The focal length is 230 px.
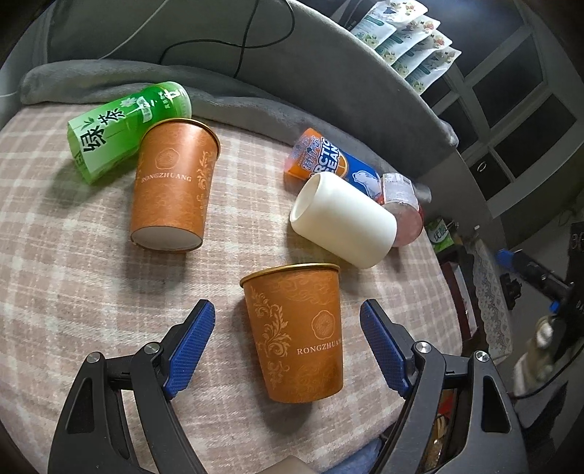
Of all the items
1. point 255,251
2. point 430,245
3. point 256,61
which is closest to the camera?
point 255,251

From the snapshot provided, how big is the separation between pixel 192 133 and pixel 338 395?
25.1cm

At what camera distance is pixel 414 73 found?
394mm

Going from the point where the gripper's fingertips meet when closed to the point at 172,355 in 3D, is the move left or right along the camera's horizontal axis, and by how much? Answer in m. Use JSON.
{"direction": "left", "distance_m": 0.044}

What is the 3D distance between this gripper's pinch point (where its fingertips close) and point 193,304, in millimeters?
72

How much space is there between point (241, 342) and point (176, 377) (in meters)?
0.09

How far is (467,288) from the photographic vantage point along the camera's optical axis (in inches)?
29.19

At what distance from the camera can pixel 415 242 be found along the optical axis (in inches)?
15.93

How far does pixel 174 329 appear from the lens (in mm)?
86

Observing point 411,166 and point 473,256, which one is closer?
point 411,166

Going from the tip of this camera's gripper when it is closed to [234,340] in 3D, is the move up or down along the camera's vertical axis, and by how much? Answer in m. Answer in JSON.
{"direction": "down", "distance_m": 0.038}

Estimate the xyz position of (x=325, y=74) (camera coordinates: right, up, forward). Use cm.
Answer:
(5.4, 24.7, 25.8)

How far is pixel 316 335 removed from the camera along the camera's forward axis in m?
0.12

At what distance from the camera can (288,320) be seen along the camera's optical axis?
0.401ft

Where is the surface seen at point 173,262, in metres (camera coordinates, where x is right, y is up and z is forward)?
(-0.088, -0.015, 0.157)

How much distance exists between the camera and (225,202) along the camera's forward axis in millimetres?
211

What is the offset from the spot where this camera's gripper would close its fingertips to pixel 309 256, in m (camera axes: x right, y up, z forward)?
(0.023, 0.021, 0.105)

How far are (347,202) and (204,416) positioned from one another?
0.21m

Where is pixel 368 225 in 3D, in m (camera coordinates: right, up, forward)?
(0.076, 0.017, 0.204)

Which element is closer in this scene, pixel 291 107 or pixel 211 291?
pixel 211 291

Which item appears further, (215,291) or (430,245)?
(430,245)

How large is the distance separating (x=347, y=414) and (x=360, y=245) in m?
0.17

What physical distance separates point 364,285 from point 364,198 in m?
0.11

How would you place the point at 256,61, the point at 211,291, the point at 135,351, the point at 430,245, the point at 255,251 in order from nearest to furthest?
1. the point at 135,351
2. the point at 211,291
3. the point at 255,251
4. the point at 256,61
5. the point at 430,245

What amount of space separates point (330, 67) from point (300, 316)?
0.33 meters

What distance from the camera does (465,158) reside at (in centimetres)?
138.0

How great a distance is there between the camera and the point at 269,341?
4.89 inches
